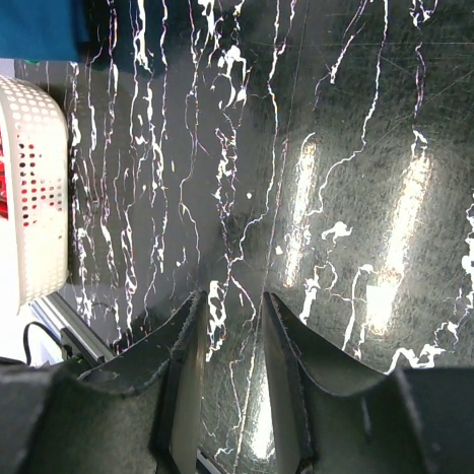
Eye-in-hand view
Q: how far till the fingertips are even with the blue cloth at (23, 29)
Use inches.
A: ~14.1 inches
Q: Is the blue cloth on the gripper's right or left side?
A: left
